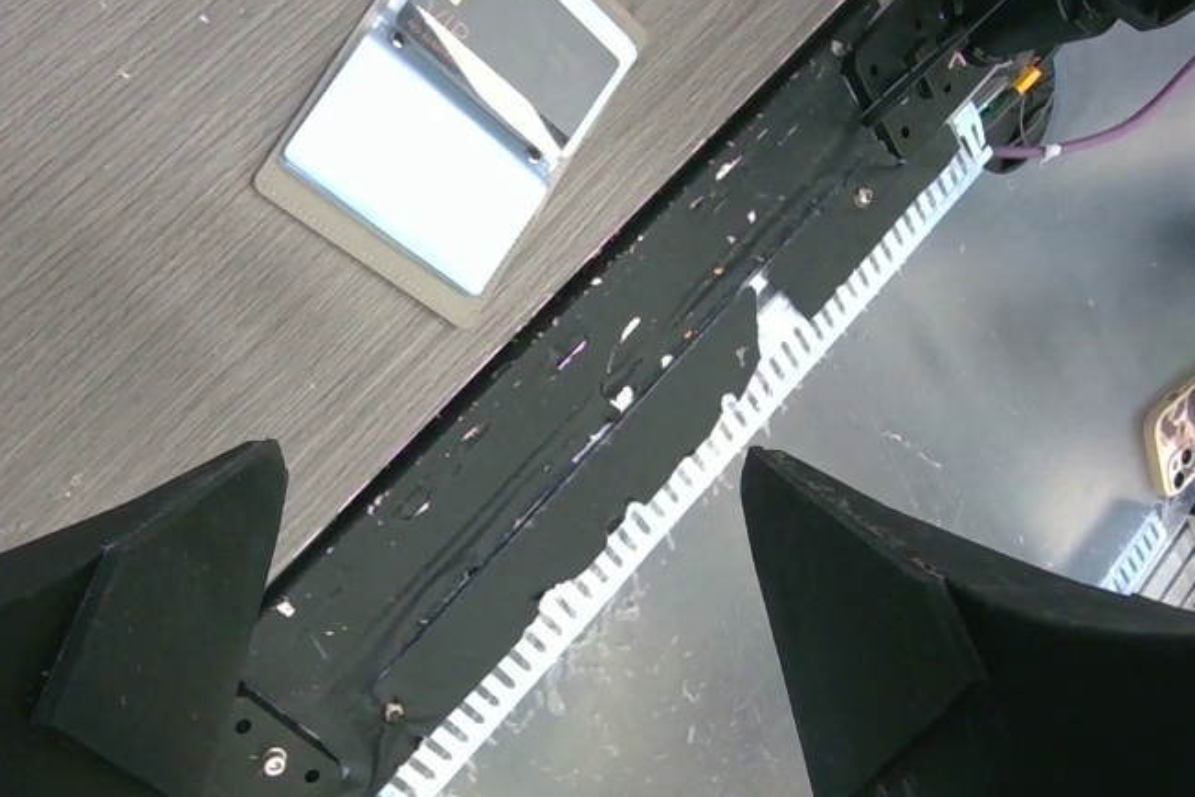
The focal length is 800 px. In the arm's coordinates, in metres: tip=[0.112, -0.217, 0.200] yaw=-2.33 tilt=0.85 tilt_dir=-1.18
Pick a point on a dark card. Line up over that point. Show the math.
Dark card: at (525, 26)
Where the gripper would land: (314, 355)
Error right in the picture ≈ 0.085 m
Error up in the picture ≈ 0.133 m
Picture right, in the arm's axes = (cos(yaw), sin(yaw)) = (cos(-2.33), sin(-2.33)) = (-0.688, -0.725)
Picture up, in the arm's axes = (-sin(yaw), cos(yaw)) = (0.725, -0.688)
Move = error right · picture right + error up · picture up = 0.085 · (-0.688, -0.725) + 0.133 · (0.725, -0.688) = (0.038, -0.153) m
New position = tip + move = (0.112, -0.217) + (0.038, -0.153) = (0.150, -0.370) m
Length of the move = √(0.038² + (-0.153)²) = 0.158 m
Lined up to begin with (within 0.02 m)? 0.158 ≥ 0.02, so no
